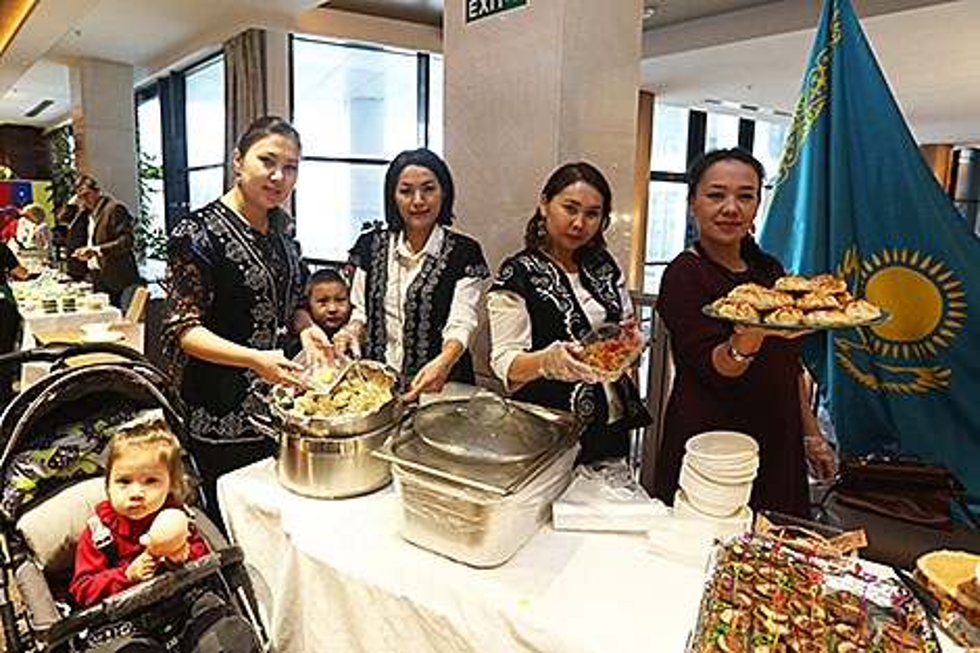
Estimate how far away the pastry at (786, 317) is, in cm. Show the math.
Endpoints: (765, 318), (802, 318)
True size ≈ 7.5 cm
Apparent size = 802 − 765 = 37 px
Focal length ≈ 650 px
Depth = focal length × true size / apparent size = 650 × 7.5 / 37 = 131.8 cm
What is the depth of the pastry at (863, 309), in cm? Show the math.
Endpoints: (844, 313), (879, 307)
True size ≈ 7.2 cm
Apparent size = √((879 − 844)² + (313 − 307)²) = 36 px
Depth = focal length × true size / apparent size = 650 × 7.2 / 36 = 130.0 cm
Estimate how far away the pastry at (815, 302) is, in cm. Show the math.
Endpoints: (795, 305), (839, 302)
True size ≈ 8.9 cm
Apparent size = √((839 − 795)² + (305 − 302)²) = 44 px
Depth = focal length × true size / apparent size = 650 × 8.9 / 44 = 131.5 cm
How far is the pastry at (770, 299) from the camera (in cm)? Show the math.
Endpoints: (751, 302), (794, 302)
True size ≈ 8.9 cm
Apparent size = 794 − 751 = 43 px
Depth = focal length × true size / apparent size = 650 × 8.9 / 43 = 134.5 cm
